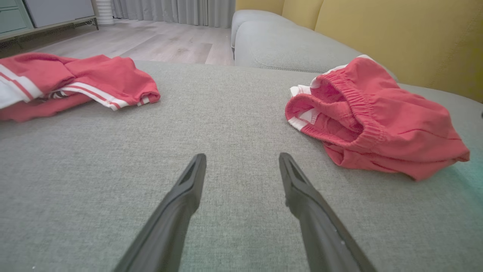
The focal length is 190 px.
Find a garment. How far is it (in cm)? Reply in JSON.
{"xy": [385, 130], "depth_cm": 15.4}
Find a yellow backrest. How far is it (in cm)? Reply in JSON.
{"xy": [420, 35], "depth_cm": 62.0}
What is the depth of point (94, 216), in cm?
12.8
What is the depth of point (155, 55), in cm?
161.1
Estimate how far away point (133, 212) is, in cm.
13.2
